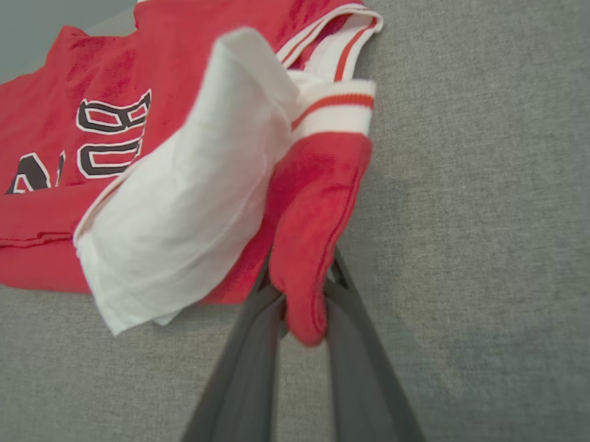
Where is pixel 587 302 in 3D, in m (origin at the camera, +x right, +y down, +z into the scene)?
(0.096, 0.027, 0.103)

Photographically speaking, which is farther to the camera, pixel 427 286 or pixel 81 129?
pixel 81 129

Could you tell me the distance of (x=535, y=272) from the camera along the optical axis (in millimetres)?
110

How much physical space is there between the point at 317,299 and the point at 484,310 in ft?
0.236

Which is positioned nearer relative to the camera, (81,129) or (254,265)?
(254,265)

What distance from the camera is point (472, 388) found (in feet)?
0.348

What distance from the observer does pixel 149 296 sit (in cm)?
11.8

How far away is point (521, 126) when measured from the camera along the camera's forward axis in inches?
5.00

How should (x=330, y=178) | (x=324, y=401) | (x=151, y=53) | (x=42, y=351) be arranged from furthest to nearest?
(x=151, y=53), (x=42, y=351), (x=324, y=401), (x=330, y=178)

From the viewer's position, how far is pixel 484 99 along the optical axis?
0.445 feet

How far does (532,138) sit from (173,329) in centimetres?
17.4

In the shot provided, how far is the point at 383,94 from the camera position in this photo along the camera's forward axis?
0.153 meters

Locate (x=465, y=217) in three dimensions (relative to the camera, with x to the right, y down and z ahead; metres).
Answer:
(0.065, -0.001, 0.123)

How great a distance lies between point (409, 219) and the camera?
0.129m

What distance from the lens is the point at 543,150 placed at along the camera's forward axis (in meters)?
0.121

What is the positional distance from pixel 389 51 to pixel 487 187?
0.086m

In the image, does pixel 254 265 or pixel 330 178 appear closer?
pixel 330 178

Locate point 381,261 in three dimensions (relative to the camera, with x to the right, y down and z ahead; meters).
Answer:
(0.034, 0.016, 0.128)

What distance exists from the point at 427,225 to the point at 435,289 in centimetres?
2.5

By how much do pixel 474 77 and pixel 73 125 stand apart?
0.245 metres

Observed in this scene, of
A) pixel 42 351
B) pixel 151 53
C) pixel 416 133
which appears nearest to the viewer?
pixel 416 133

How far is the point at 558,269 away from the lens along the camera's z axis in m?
0.108

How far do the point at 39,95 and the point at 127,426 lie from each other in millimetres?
269
